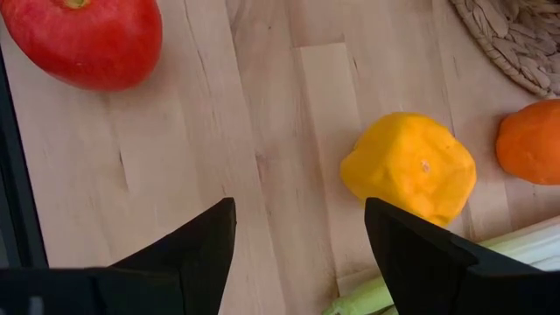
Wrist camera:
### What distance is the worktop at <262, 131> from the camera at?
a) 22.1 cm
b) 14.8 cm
a

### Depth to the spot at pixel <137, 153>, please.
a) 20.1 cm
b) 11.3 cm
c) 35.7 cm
a

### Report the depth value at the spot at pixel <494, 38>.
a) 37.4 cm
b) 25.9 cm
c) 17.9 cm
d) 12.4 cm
b

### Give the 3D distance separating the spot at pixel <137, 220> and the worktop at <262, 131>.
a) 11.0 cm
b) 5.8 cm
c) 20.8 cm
a

